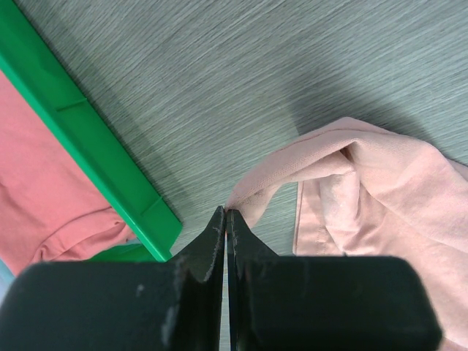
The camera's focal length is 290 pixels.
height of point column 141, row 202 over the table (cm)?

3.3

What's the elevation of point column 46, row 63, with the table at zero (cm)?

1.9

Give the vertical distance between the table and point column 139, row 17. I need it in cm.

0.0

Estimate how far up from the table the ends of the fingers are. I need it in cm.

11.8

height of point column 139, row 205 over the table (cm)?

3.9

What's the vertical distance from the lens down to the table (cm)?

23.1

